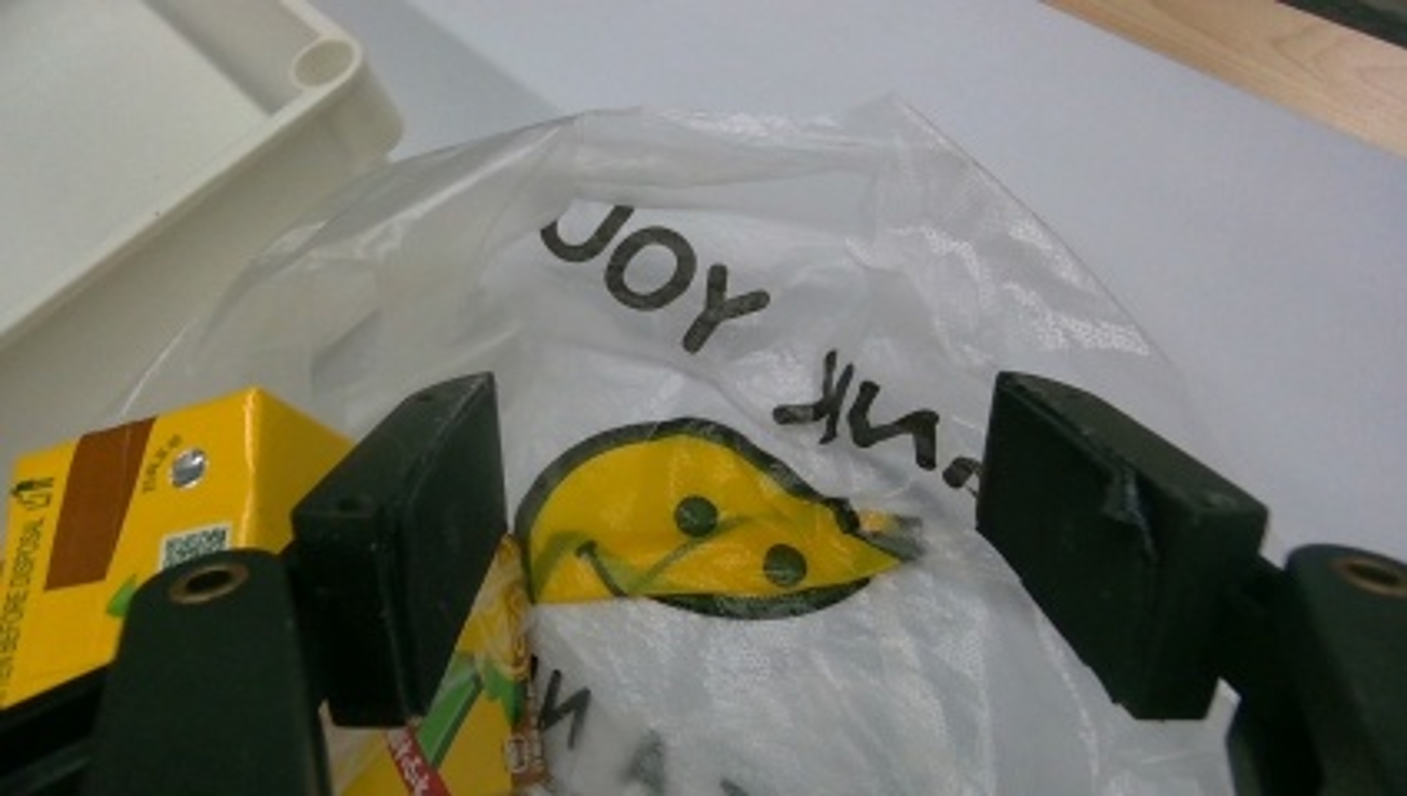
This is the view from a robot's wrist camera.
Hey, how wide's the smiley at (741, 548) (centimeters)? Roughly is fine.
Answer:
5 centimeters.
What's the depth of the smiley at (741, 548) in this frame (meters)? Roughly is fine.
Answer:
0.19 meters.
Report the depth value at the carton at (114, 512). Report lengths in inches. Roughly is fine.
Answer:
4 inches.
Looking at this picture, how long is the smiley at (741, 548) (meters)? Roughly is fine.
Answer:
0.10 meters.
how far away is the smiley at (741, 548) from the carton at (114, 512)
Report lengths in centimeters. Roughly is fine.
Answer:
13 centimeters.
